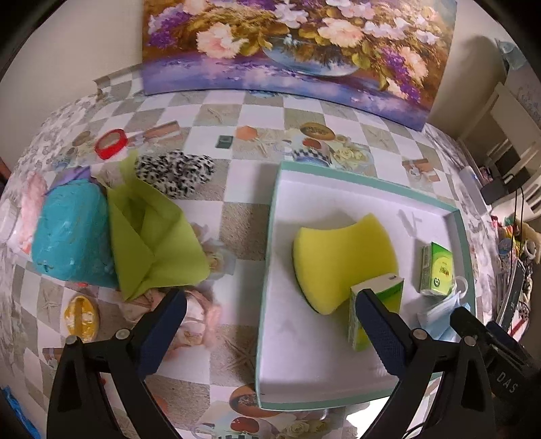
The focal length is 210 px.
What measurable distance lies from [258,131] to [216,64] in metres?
0.169

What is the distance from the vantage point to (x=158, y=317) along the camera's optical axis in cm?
7.7

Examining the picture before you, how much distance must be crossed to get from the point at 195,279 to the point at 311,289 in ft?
0.331

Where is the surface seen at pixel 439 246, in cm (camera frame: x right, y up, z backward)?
(21.4, -1.8, -19.6)

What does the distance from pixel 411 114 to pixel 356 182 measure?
0.948 ft

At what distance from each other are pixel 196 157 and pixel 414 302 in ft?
0.954

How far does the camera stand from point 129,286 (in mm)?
144

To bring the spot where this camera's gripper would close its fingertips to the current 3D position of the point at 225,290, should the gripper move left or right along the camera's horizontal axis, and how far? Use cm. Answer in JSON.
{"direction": "left", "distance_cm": 4.0}

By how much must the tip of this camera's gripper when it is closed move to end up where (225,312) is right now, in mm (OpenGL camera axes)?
(-40, -37, -43)

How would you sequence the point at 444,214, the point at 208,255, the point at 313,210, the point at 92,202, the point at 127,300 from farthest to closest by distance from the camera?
the point at 444,214 > the point at 313,210 > the point at 208,255 > the point at 127,300 > the point at 92,202

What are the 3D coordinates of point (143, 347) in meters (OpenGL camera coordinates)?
(-0.048, -0.044, -0.059)

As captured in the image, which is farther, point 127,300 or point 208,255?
point 208,255

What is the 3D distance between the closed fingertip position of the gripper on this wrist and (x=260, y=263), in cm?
6.5

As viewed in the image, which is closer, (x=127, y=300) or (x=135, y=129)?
(x=127, y=300)

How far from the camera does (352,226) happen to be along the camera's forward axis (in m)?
0.182

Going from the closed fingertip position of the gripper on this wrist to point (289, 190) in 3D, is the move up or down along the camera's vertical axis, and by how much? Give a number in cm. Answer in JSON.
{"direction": "up", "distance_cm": 8.1}

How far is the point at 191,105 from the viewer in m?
0.279

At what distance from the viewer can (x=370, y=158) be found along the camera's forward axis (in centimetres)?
26.7

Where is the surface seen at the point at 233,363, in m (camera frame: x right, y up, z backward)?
(-0.032, -0.117, -0.156)

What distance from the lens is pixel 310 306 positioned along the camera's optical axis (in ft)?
0.592

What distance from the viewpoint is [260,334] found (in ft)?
0.469

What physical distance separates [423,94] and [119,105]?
0.626 m

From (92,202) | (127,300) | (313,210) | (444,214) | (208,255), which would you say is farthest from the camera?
(444,214)

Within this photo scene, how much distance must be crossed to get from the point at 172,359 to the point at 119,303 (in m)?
0.070

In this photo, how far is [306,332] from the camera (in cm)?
17.1

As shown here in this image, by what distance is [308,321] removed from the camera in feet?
0.574

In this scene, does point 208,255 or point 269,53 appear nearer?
point 208,255
